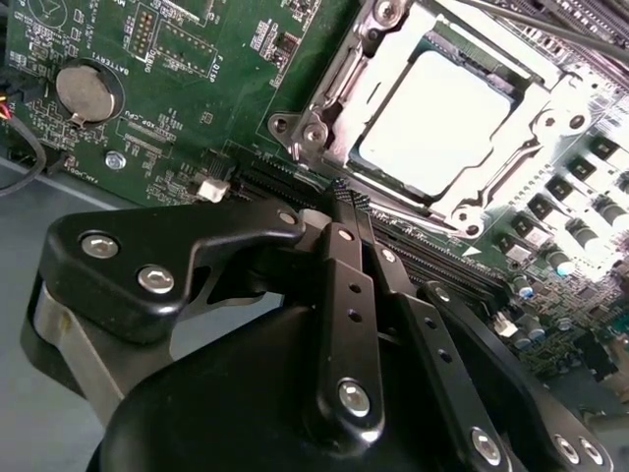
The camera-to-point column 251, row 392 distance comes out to 6.4 cm.
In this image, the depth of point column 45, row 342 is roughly 7.8 cm.
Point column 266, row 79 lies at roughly 13.8 cm from the camera.
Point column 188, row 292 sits 7.3 cm from the camera.
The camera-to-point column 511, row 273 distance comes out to 18.5 cm.
